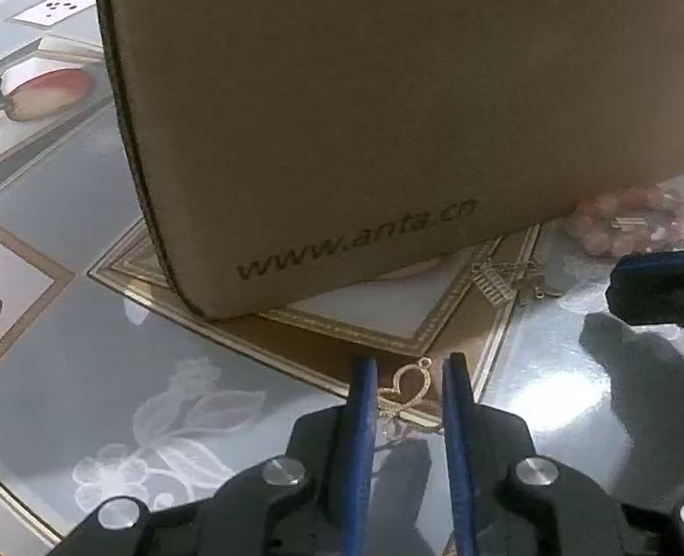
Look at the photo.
### The thin gold pendant located at <408, 384> or the brown cardboard box located at <434, 78>: which one is nearer the camera?
The brown cardboard box.

### the camera and pixel <464, 49> less than 20 centimetres apart? Reply YES or NO.
YES.

### how far past pixel <155, 298> is pixel <669, 174>, depth-wise
A rough figure will do. Don't use digits.
Four centimetres.

### What distance is pixel <322, 514> from the camera at? A rough figure will do. Don't use digits.
Eight centimetres.

### Give the depth of pixel <558, 157> relative to the camera. A rough figure will do. Don't use digits.
Sixteen centimetres.

### What is the distance between the camera and pixel <412, 232>? A rough figure will do. Don't use digits.
Sixteen centimetres.

### What's the distance to pixel <377, 9> from the camera position? A rough figure will do. Don't use digits.
Ten centimetres.

### From the brown cardboard box located at <434, 78>, how far is pixel <558, 157>? A rough figure will do. Don't use digits.
Seven centimetres.

